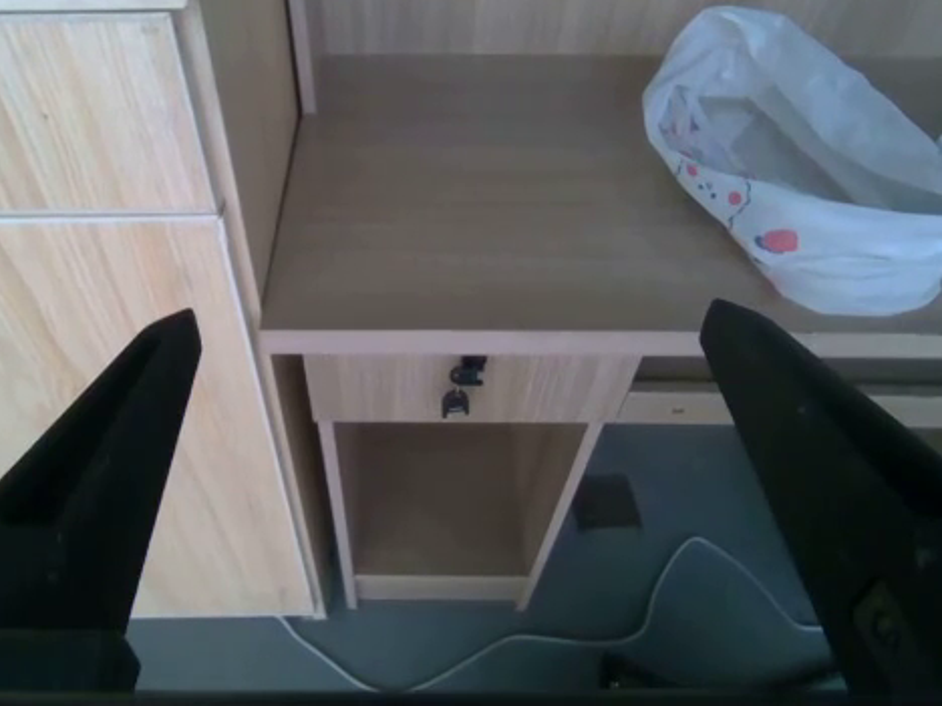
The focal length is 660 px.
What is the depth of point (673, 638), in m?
1.057
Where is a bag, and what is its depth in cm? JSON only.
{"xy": [810, 163], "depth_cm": 64.0}
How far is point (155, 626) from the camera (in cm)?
107.9
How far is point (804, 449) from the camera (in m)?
0.099
